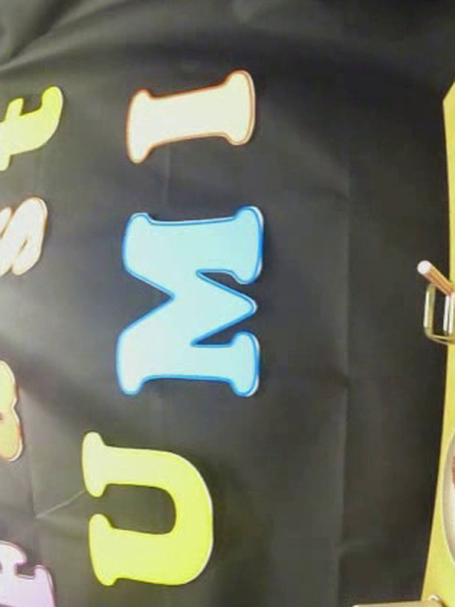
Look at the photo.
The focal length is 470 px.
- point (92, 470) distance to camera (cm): 89.3
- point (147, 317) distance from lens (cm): 86.3
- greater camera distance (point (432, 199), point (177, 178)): point (177, 178)
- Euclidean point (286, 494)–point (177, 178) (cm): 62.2
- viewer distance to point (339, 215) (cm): 78.8
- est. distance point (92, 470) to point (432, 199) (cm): 90.0
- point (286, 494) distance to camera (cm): 79.1
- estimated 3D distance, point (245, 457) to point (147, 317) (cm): 32.5
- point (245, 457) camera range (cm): 80.9
